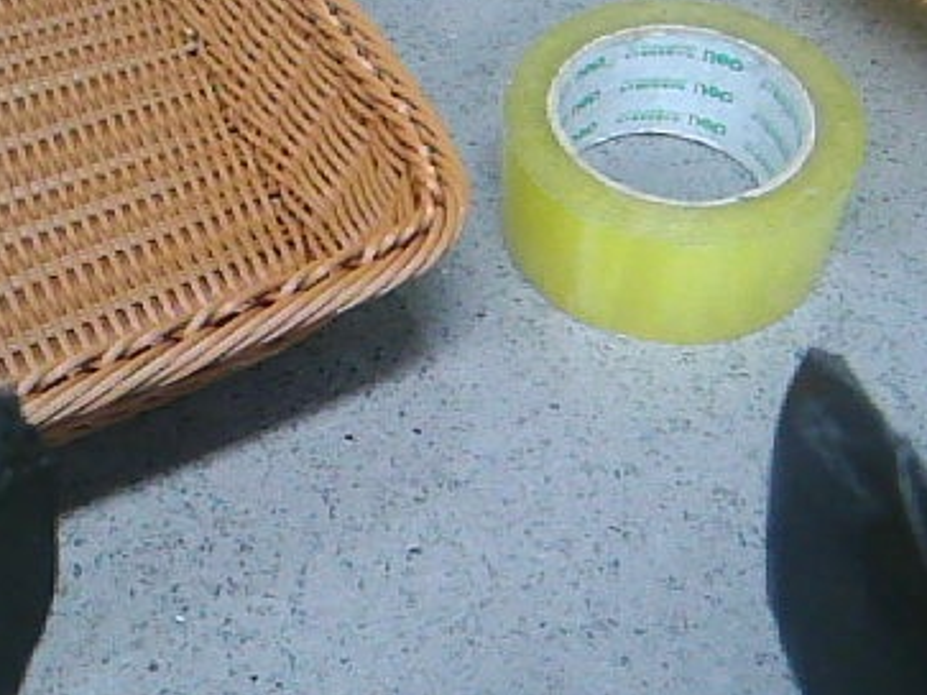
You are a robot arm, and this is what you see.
Check this for me: is the tape wider than 52 millimetres? (Y/N) Y.
is the brown wicker basket at (x=14, y=100) left or right of the tape in this picture? left
In the image, should the tape move up or down to reach the brown wicker basket at (x=14, y=100)? up
